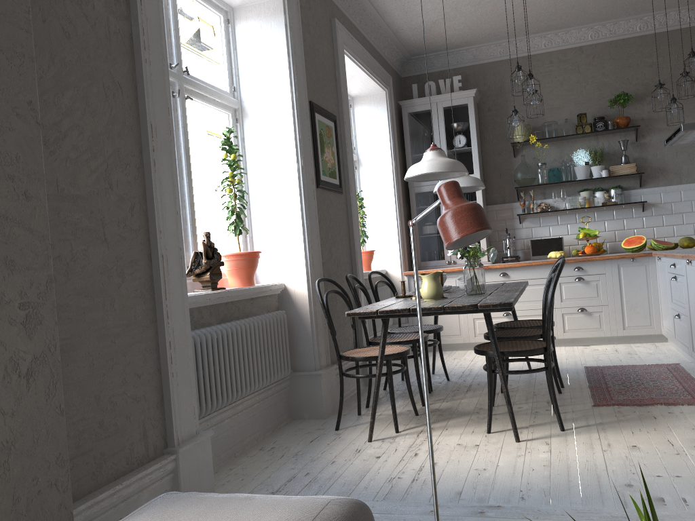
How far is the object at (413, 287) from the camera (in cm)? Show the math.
Edge pixels: (419, 274), (419, 296)
Actual size: about 13.7 cm
Apparent size = 296 - 274 = 22 px
Focal length: about 600 px
Depth = focal length * actual size / apparent size = 600 * 13.7 / 22 = 373.6 cm
